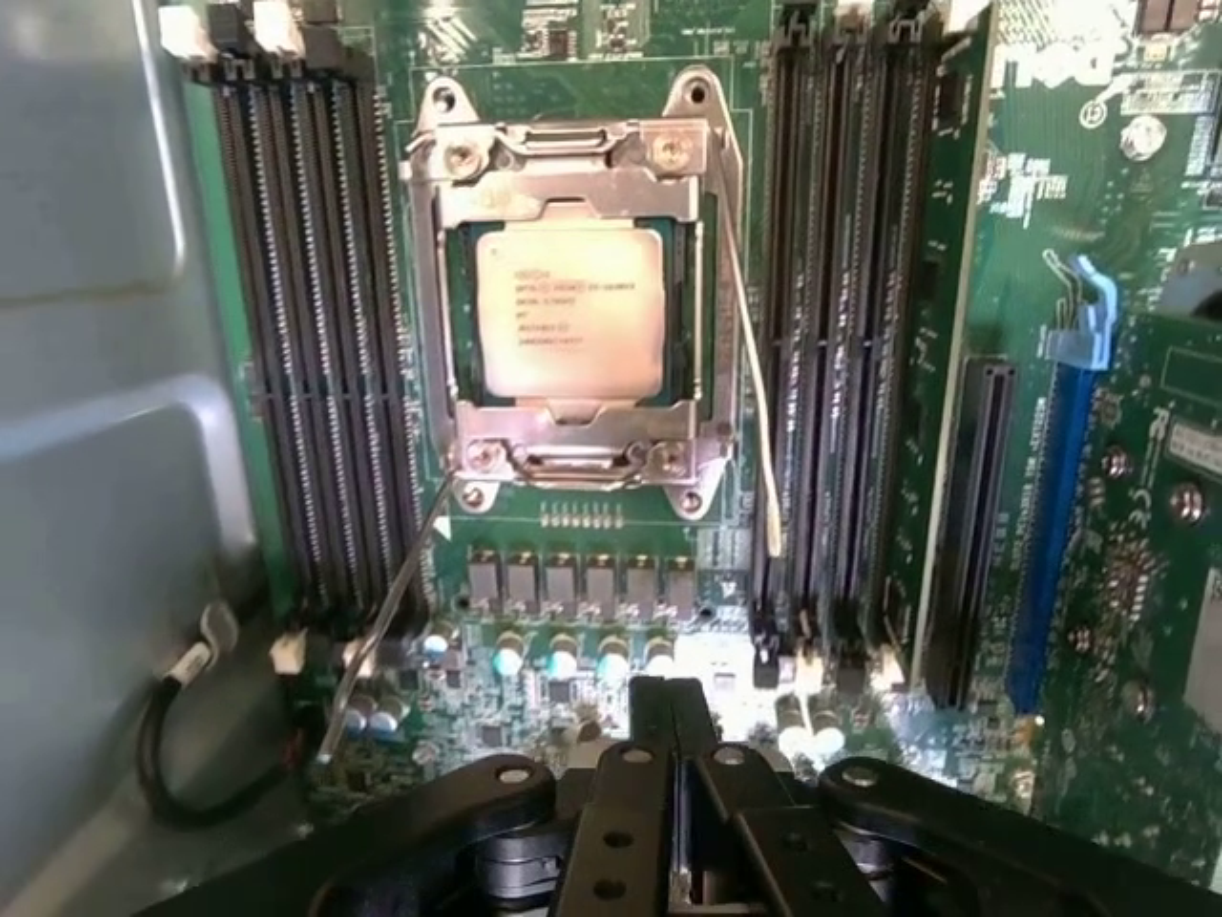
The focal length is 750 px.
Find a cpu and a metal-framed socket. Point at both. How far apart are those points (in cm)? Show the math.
Cpu: at (569, 306), depth: about 17.3 cm
Metal-framed socket: at (573, 157), depth: about 16.5 cm
Difference across the image: about 3.1 cm
Depth difference = 17.3 - 16.5 = 0.8 cm
Distance = sqrt(difference across the image^2 + depth difference^2) = sqrt(3.1^2 + 0.8^2) = 3.2 cm
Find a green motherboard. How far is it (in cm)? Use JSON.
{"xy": [1070, 230], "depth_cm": 16.5}
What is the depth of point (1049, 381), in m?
0.176
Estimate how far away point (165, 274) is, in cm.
17.5
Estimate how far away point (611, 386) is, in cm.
17.9
